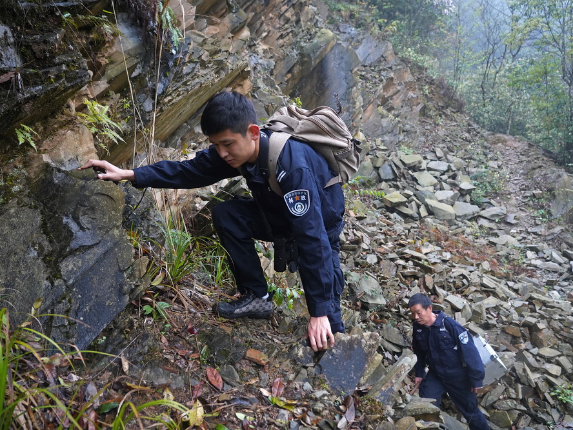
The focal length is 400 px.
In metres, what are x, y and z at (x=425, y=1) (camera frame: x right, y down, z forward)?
(6.30, -9.67, 17.97)

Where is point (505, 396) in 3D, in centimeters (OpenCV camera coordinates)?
(329, 273, 596)

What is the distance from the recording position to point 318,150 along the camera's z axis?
304cm

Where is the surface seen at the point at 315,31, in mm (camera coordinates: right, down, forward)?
(887, -5692, 12260)

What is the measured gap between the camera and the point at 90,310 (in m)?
2.56

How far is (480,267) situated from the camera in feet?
28.5

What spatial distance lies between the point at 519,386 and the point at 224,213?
5601 mm

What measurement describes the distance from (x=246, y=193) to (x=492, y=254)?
7.48m

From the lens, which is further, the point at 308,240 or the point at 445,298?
the point at 445,298

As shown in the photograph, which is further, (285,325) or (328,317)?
(285,325)

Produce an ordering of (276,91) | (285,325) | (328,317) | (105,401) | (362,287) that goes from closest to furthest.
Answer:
1. (105,401)
2. (328,317)
3. (285,325)
4. (362,287)
5. (276,91)

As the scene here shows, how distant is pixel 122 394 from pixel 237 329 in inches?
41.6

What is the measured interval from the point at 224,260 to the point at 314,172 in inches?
65.4

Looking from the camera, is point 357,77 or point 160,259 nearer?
point 160,259

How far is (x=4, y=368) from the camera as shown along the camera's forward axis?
1816 millimetres

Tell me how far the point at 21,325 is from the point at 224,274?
207 cm

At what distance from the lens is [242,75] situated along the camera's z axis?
6.14 metres

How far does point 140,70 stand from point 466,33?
20.8 metres

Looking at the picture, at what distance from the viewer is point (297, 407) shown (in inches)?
105

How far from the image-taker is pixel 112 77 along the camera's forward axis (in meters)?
4.02

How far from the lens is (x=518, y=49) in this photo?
60.9 feet

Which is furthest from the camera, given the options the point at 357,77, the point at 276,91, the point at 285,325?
the point at 357,77

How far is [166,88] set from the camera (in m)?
4.59
